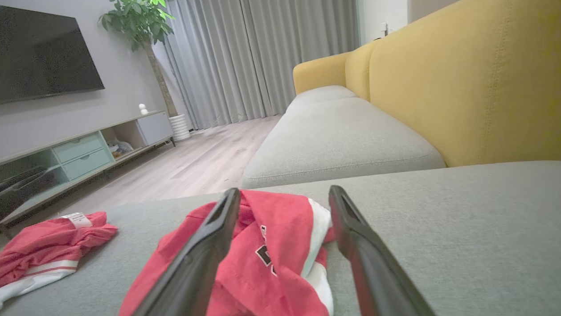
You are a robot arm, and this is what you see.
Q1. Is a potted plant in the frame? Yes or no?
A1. Yes.

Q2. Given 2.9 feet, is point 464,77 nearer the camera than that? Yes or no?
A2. Yes.

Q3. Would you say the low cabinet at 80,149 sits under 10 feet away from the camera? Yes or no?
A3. Yes.

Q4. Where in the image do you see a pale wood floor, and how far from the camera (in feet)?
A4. 206,159, 7.1 feet

